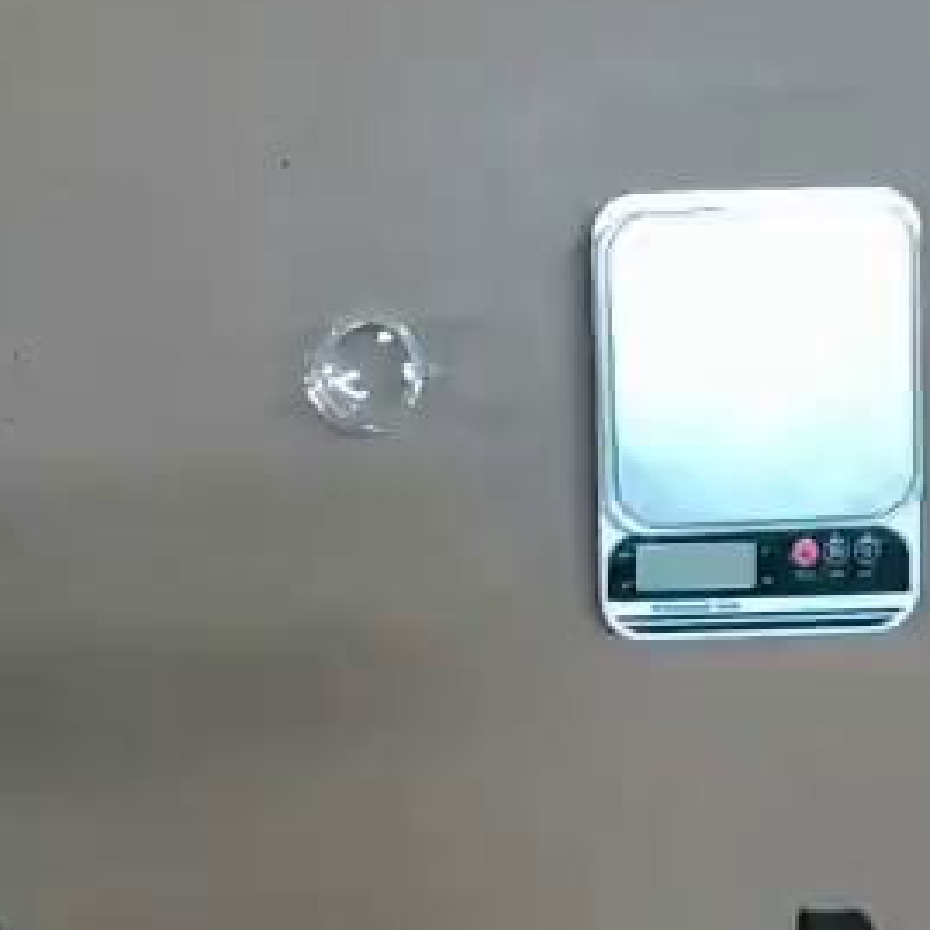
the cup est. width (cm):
5.8
